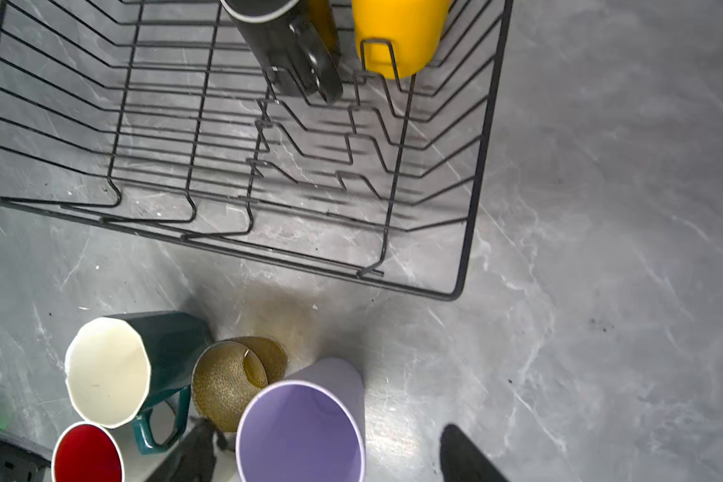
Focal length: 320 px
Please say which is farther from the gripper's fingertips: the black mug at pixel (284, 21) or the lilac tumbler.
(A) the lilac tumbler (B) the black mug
B
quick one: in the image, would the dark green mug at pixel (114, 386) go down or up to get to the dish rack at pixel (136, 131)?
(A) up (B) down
A
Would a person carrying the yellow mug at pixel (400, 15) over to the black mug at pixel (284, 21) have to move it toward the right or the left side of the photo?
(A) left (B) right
A
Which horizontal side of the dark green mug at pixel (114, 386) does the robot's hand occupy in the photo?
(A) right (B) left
A
